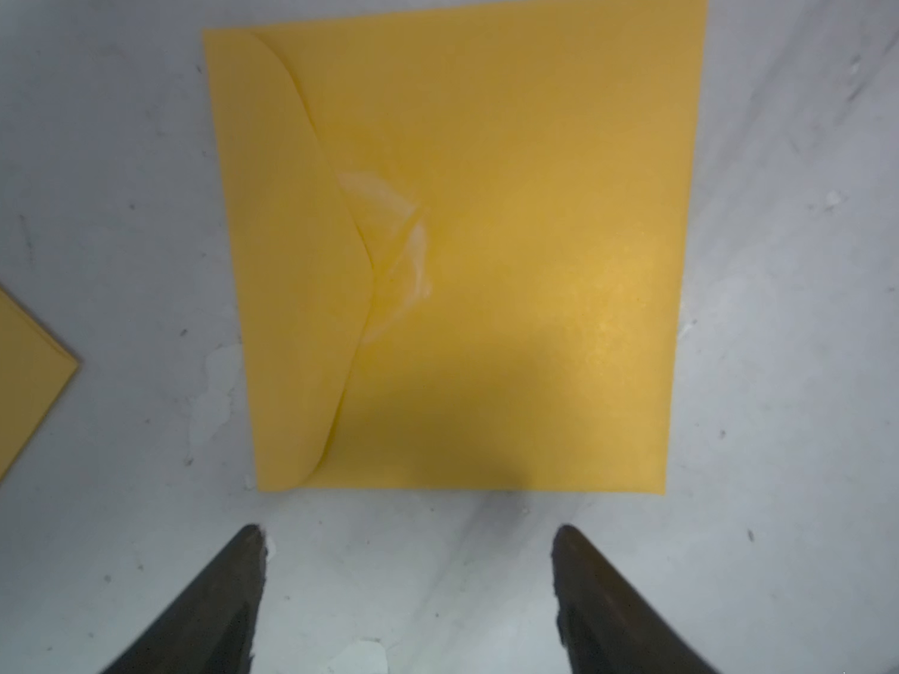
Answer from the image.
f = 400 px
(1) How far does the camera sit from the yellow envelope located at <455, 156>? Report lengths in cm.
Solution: 9.4 centimetres
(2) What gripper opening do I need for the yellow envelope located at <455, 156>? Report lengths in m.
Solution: 0.110 metres
